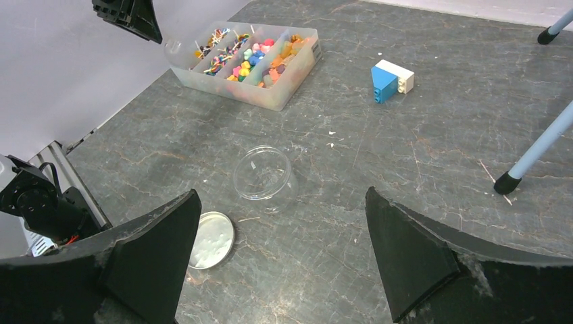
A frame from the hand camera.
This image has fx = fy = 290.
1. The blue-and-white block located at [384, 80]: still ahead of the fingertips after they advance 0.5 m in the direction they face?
No
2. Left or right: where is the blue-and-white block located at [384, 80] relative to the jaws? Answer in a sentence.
For alignment with the blue-and-white block located at [384, 80], the direction of travel is right.
